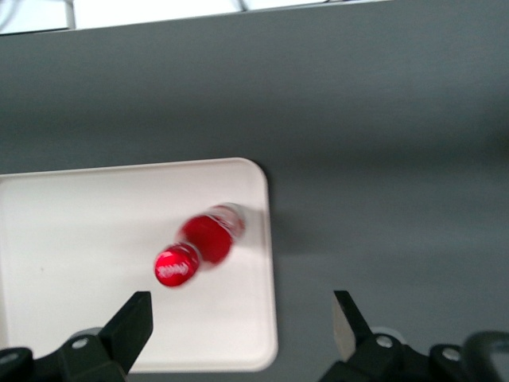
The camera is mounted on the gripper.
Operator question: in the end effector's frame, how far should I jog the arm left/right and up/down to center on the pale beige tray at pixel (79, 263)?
9.0 inches left / 2.9 inches down
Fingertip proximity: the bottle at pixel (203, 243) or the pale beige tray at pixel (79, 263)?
bottle
